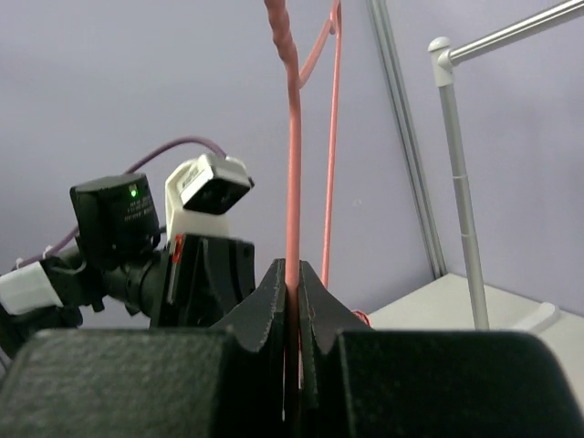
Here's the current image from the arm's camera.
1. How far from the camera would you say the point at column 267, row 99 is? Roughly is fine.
The distance from the camera to the point at column 267, row 99 is 80 centimetres.
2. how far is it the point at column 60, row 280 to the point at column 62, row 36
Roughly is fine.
Measured point to point, the point at column 60, row 280 and the point at column 62, row 36 are 55 centimetres apart.
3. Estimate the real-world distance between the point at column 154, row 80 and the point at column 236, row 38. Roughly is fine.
Measured in 3D, the distance from the point at column 154, row 80 to the point at column 236, row 38 is 20 centimetres.
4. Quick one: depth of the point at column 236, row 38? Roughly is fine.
The point at column 236, row 38 appears at a camera distance of 76 centimetres.
